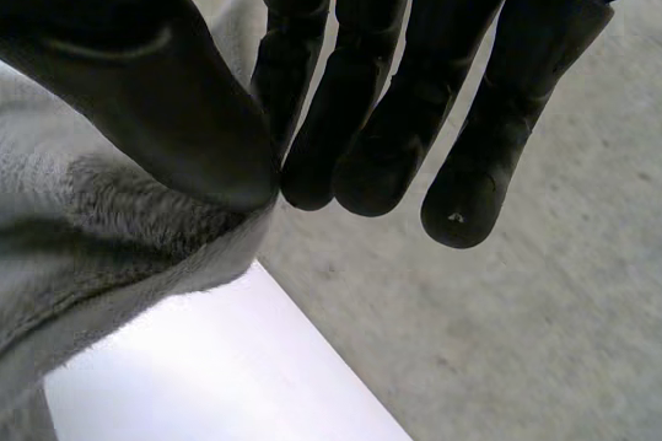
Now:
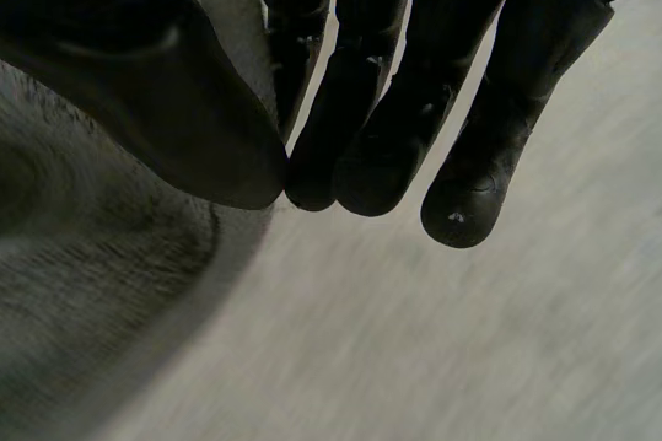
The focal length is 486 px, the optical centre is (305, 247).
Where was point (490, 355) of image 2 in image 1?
out of view
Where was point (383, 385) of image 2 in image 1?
[637, 177]
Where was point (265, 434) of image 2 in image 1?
[518, 228]
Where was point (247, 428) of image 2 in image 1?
[501, 224]
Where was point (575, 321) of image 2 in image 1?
out of view
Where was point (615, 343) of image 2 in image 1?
out of view
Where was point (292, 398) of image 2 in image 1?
[543, 196]
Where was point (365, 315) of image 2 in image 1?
[616, 112]
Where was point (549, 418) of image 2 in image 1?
out of view
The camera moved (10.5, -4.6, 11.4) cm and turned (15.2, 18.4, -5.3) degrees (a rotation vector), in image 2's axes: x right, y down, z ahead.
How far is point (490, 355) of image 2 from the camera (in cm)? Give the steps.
Same point in image 1: out of view, so can't triangulate
Depth ≈ 55.8 cm
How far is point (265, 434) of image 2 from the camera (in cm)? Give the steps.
Same point in image 1: (518, 228)
Lens distortion: small
Without the rotation = (518, 228) rotated by (-15.2, -18.4, 5.3) degrees = (348, 368)
Parallax in x = 348 − 265 = 83 px
Pixels from centre = 348 − 305 = 43 px
Depth = (focal length × move right − pixels from centre × move ahead) / parallax = (486 × 10.5 − 43 × 11.4) / 83 = (5103 − 490.2) / 83 = 4612.8 / 83 = 55.6 cm
